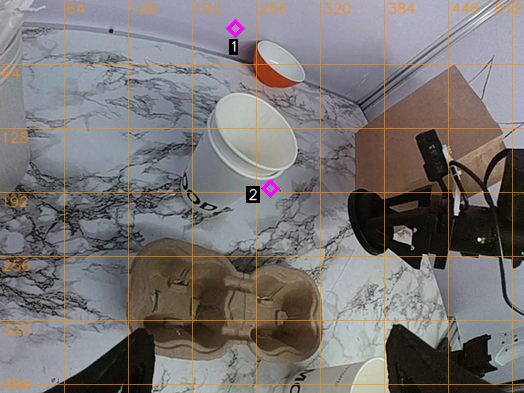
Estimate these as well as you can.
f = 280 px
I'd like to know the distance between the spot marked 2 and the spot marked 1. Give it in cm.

33.2cm

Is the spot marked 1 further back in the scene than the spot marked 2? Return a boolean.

true

